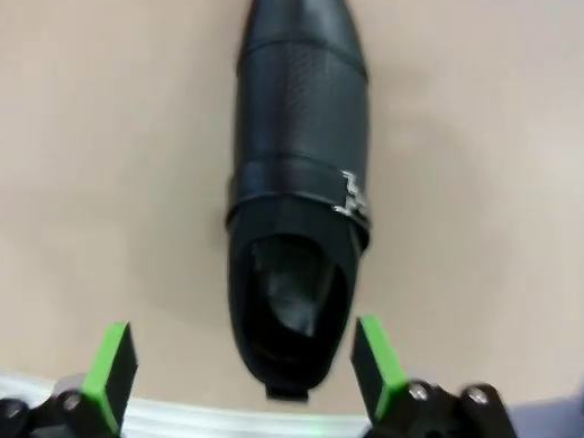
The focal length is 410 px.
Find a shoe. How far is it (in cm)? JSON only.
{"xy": [297, 220], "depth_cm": 18.4}
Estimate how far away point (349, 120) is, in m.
0.212
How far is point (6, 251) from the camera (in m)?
0.313
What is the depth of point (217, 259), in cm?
29.6
